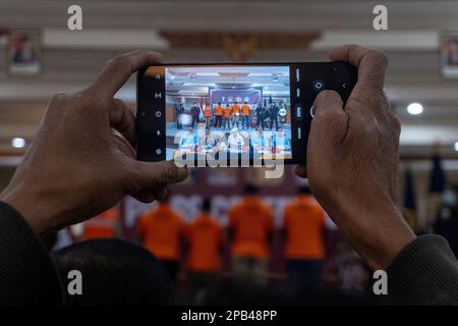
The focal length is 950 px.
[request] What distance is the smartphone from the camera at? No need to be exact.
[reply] about 71 centimeters
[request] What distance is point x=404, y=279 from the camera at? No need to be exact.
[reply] about 57 centimeters
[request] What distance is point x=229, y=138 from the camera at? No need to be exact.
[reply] about 70 centimeters
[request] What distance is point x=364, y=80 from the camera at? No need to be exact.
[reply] about 65 centimeters
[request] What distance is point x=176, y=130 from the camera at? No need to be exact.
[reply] about 70 centimeters
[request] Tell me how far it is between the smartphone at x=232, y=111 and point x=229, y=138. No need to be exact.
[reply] about 2 centimeters
